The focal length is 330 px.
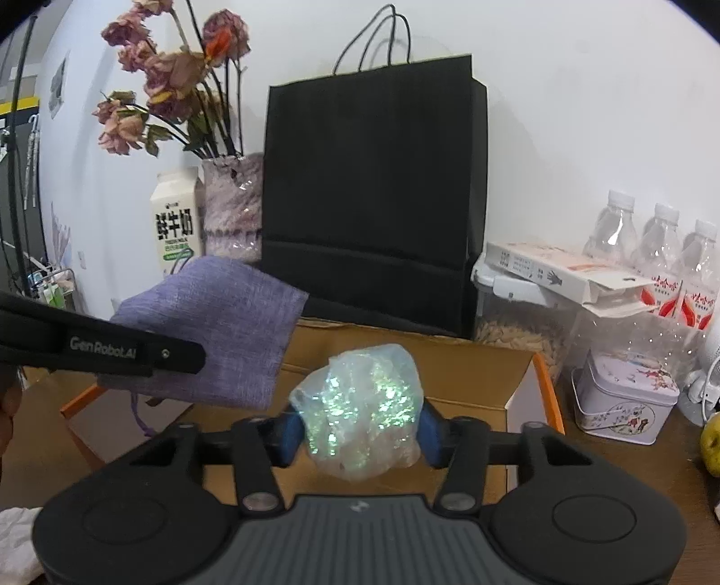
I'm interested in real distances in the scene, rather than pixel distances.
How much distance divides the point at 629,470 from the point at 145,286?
1106 mm

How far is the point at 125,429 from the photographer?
0.21 m

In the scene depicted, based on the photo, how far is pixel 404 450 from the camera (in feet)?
0.40

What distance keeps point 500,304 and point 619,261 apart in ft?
0.52

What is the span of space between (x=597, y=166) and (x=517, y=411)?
0.943ft

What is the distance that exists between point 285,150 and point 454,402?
0.33 metres

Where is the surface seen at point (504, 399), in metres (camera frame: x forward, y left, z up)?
(0.293, -0.137, -0.072)

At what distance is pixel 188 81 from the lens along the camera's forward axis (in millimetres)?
273

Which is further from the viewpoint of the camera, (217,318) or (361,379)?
(217,318)

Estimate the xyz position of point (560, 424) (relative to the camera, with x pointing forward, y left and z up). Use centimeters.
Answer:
(18.0, -12.8, -6.4)

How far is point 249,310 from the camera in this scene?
8.38 inches

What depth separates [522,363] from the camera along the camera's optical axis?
273 millimetres

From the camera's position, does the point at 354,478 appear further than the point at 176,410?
No

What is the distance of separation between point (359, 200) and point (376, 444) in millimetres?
263

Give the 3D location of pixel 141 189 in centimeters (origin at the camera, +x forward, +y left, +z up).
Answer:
(68.7, 58.0, 35.6)

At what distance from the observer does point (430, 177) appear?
274 mm

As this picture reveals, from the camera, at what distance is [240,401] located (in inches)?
8.69

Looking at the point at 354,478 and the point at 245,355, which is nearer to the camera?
the point at 354,478

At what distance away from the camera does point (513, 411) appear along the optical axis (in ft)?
0.89

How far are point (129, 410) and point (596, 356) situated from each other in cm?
43.3

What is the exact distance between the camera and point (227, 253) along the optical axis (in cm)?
41.2

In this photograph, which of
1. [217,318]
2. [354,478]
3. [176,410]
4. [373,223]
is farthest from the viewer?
[373,223]

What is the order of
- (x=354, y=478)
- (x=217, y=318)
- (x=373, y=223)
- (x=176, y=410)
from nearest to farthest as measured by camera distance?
(x=354, y=478)
(x=217, y=318)
(x=176, y=410)
(x=373, y=223)
